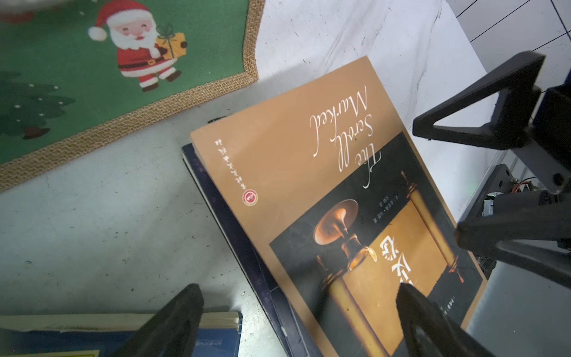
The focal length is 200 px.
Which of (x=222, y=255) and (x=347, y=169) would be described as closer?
(x=347, y=169)

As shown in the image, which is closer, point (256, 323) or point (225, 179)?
point (225, 179)

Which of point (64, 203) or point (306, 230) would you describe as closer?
point (306, 230)

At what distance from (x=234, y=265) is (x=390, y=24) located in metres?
0.376

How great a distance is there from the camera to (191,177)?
0.550 feet

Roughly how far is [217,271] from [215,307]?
0.025 meters

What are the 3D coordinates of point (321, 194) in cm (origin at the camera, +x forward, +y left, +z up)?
(12.3, -1.6, -0.9)

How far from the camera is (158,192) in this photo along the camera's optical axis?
157 millimetres

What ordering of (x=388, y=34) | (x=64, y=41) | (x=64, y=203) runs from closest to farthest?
(x=64, y=41) → (x=64, y=203) → (x=388, y=34)

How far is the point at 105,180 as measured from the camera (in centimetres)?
14.6

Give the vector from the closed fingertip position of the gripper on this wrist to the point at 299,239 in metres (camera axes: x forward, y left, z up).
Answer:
(0.017, -0.002, 0.019)

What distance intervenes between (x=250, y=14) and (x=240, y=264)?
17.2 cm

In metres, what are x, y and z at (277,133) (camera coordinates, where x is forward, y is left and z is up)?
(0.116, 0.010, 0.025)

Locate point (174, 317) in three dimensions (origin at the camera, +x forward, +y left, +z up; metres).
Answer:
(0.075, 0.045, -0.048)

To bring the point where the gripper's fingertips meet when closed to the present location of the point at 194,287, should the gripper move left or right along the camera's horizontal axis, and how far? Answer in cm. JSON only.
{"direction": "left", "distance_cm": 4.5}

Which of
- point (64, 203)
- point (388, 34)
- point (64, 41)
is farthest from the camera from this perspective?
point (388, 34)

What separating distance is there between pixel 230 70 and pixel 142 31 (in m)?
0.077

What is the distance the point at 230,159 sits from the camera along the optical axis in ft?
0.331

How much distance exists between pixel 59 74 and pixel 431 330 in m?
0.206

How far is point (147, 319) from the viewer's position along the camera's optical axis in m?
0.133

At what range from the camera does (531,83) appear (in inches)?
5.34

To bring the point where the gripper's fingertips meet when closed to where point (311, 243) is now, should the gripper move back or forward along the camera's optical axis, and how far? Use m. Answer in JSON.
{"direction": "forward", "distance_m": 0.020}

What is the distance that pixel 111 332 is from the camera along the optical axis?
0.118m

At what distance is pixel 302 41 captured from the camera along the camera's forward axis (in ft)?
0.772

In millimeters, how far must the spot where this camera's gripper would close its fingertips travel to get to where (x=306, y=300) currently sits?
18

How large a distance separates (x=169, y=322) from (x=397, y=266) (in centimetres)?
13.3

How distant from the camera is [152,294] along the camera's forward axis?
0.478 ft
